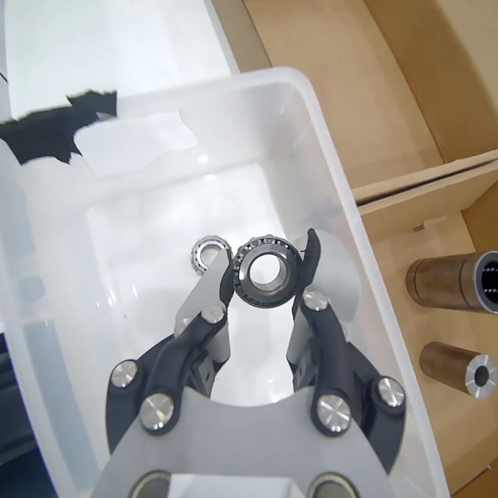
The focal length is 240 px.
camera-to-dark cylinder located at [460, 287] distance (inches): 7.1
estimated depth of the smaller metal cylinder located at [457, 370] (inches): 7.5
the smaller metal cylinder located at [457, 370] width (inches): 1.4
line length the dark cylinder located at [460, 287] to the smaller silver bearing located at [204, 253] (inches): 8.4
